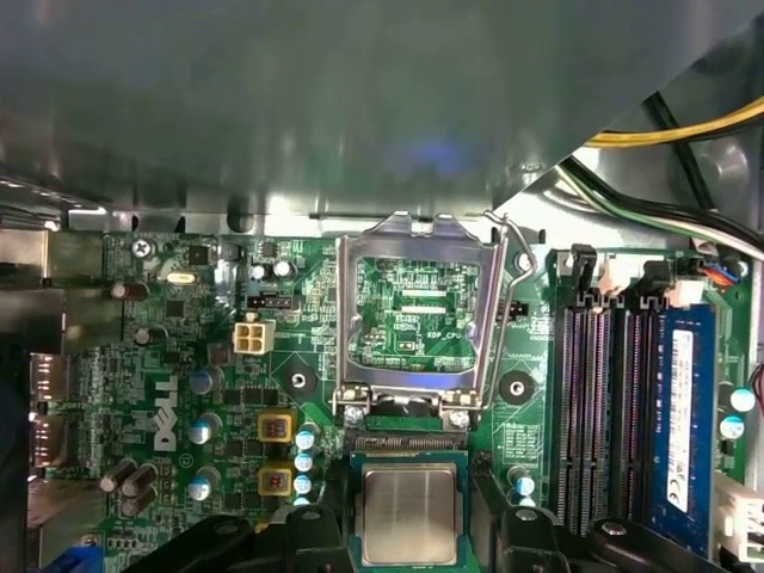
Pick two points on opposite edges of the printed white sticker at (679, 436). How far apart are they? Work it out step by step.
Real size ≈ 5.3 cm
Endpoints: (677, 506), (683, 331)
Size in pixels = √((683 − 677)² + (506 − 331)²) = 175 px
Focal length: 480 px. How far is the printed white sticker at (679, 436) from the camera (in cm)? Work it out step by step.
Depth = focal length × real size / size in pixels = 480 × 5.3 / 175 = 14.5 cm
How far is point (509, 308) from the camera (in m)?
0.157
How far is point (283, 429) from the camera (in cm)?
15.7
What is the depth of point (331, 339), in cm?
16.3
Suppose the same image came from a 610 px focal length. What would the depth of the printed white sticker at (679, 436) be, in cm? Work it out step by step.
Depth = focal length × real size / size in pixels = 610 × 5.3 / 175 = 18.5 cm
